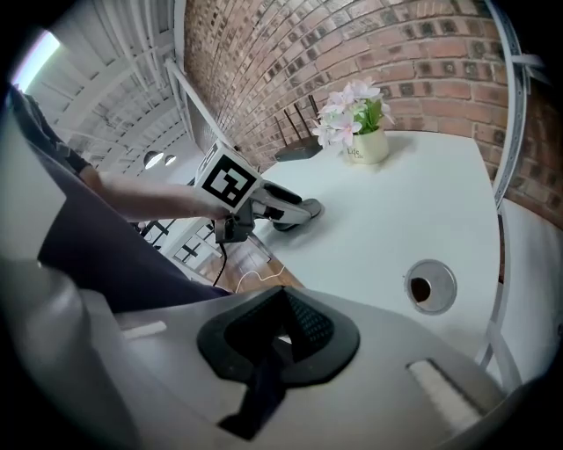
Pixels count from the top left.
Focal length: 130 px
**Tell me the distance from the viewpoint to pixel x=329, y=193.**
290 mm

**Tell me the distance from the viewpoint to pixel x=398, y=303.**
102 mm

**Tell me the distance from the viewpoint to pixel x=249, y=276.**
1244 mm

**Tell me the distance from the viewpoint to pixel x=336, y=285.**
154 mm

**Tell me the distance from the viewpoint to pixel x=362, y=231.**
187 mm

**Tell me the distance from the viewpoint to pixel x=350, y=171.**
309 mm

